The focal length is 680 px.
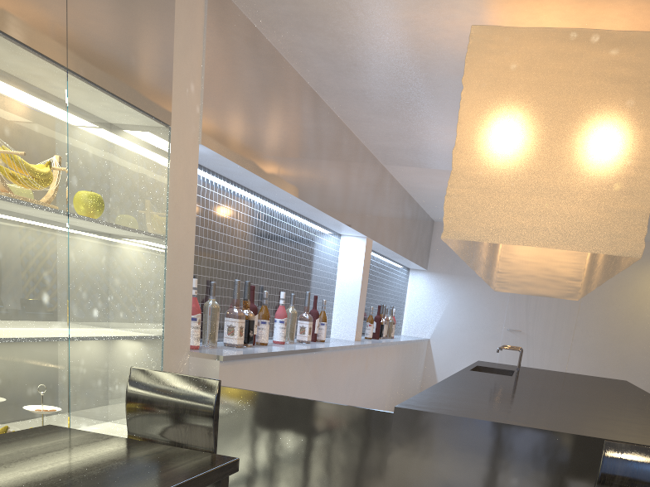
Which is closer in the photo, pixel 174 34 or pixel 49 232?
pixel 49 232

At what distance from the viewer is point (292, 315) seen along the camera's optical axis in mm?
2620

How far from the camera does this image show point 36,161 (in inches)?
49.4

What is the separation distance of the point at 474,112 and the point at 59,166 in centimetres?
87

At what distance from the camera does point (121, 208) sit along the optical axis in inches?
58.5

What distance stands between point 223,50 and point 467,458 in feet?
3.68

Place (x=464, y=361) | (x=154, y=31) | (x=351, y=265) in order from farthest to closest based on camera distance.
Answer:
(x=464, y=361)
(x=351, y=265)
(x=154, y=31)

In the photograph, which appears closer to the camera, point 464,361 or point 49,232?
point 49,232

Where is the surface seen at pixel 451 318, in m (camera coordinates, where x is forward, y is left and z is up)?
(5.20, -0.93, -0.52)

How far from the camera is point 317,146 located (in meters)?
2.64

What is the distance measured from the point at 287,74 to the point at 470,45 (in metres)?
0.76

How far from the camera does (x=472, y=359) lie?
16.8ft

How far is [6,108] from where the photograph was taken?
3.94 feet

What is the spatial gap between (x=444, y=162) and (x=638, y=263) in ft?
7.38

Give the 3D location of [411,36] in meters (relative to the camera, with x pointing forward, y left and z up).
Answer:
(2.01, -0.22, 0.47)

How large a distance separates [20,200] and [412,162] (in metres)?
2.43

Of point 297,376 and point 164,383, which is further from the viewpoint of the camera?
point 297,376

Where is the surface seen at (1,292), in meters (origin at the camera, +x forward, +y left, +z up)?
(1.16, 0.51, -0.08)

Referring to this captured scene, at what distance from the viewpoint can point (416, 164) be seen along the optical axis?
348 centimetres

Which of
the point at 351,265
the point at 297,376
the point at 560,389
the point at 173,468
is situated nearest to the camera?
the point at 173,468

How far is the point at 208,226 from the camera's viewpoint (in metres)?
2.16

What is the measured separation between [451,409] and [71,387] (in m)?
0.84

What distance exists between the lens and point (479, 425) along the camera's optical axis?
1486mm
